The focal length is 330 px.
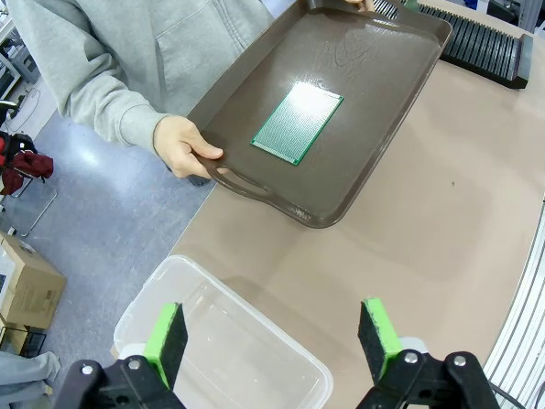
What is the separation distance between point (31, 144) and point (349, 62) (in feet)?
7.661

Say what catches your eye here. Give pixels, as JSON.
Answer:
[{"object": "clear box", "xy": [225, 349]}]

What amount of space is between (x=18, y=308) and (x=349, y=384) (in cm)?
182.2

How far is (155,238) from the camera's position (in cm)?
164.1

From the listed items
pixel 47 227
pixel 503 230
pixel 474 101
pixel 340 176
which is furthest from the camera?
pixel 47 227

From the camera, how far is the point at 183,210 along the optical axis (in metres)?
1.655

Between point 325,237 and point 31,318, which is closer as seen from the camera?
point 325,237

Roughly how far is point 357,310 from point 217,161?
1.046 ft

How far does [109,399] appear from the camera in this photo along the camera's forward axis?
0.262 ft

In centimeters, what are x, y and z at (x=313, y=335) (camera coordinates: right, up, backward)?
(6.6, -21.0, -50.3)

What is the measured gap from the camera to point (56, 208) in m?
1.984

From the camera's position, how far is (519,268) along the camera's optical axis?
0.447 meters

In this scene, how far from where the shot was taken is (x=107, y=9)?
0.439 m

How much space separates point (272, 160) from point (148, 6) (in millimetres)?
354

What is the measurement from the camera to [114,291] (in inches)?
62.51

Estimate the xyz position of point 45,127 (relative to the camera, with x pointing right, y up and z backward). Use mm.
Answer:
(-2035, 694, -2434)

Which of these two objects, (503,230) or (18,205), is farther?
(18,205)

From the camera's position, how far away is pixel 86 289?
5.404ft
